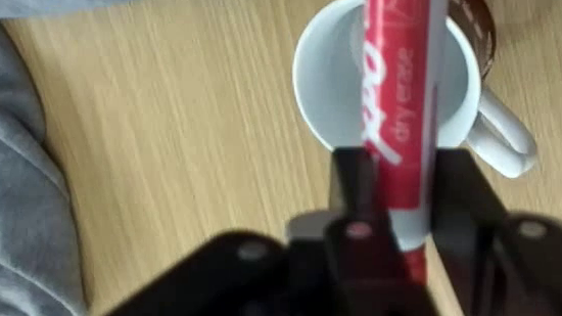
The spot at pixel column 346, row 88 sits 42.8 cm from the camera.
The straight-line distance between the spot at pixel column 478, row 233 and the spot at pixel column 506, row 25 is 31.2 cm.
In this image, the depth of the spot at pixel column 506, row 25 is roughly 42.5 cm.
